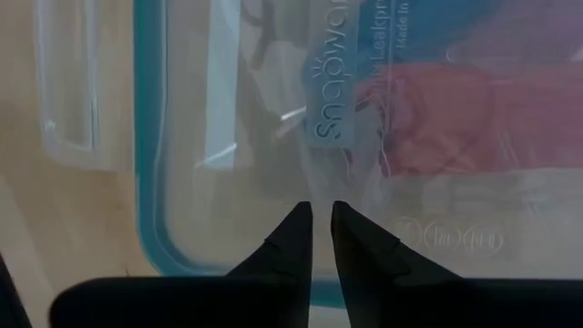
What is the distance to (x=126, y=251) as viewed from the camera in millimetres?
197

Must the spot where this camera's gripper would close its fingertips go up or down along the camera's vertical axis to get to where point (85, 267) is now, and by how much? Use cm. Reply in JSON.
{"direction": "down", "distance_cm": 5.2}

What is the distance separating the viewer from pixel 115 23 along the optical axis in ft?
0.61

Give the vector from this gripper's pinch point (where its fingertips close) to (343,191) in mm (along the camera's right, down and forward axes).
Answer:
(18, -4, 59)

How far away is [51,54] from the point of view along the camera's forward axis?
0.19 meters

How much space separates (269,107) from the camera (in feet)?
0.57

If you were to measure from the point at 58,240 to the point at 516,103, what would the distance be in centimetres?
29.5

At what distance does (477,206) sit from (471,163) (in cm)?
2.4

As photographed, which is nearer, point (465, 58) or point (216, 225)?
point (465, 58)

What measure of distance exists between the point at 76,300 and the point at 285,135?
143 millimetres

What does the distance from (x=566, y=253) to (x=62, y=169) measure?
1.021 feet

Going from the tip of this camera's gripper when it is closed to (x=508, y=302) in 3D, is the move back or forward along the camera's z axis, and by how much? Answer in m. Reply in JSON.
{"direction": "back", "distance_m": 0.074}

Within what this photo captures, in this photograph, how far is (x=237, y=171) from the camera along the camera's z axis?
0.18 meters

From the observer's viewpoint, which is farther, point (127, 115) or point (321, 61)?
point (127, 115)

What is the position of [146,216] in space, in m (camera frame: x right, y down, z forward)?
(-0.098, 0.034, 0.195)

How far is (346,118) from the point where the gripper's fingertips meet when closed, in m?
0.07

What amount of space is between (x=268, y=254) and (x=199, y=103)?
0.14 metres

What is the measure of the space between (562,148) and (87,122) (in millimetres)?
278

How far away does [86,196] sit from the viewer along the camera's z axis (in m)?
0.20

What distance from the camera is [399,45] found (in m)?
0.15

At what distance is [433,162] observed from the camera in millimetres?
159

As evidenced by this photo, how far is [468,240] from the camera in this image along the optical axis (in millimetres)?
163

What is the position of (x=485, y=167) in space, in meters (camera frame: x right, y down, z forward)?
(0.101, 0.001, 0.155)

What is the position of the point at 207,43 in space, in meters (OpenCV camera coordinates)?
(-0.052, -0.073, 0.177)
